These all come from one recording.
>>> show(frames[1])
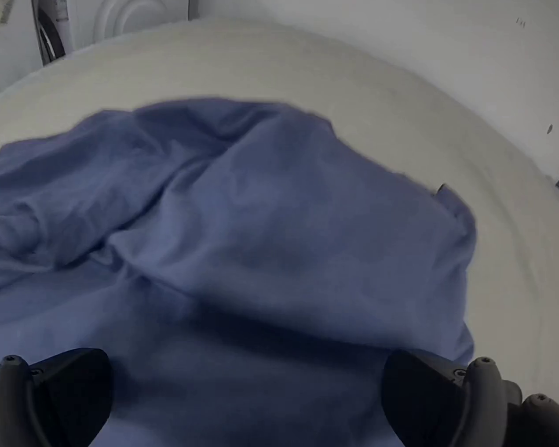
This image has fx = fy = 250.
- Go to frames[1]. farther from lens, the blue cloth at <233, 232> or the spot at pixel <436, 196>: The spot at pixel <436, 196>
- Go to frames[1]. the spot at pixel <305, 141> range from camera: 18 cm
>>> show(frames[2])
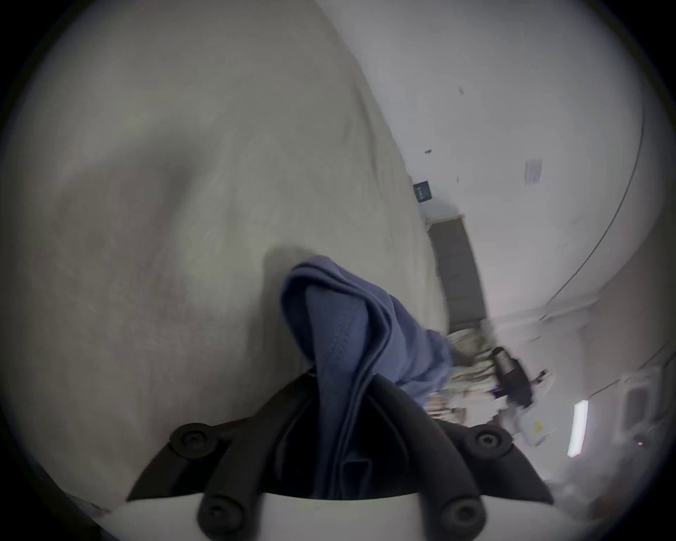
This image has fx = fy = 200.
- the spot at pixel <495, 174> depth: 95 cm
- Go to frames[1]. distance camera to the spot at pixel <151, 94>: 23 cm
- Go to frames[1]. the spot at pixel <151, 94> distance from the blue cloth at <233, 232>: 22 cm
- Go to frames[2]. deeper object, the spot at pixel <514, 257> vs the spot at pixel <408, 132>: The spot at pixel <514, 257>
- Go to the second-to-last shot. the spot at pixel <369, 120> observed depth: 29 cm
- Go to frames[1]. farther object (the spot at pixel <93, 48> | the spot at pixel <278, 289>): The spot at pixel <93, 48>
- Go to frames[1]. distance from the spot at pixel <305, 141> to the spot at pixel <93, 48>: 54 cm
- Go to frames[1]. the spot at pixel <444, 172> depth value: 26 cm
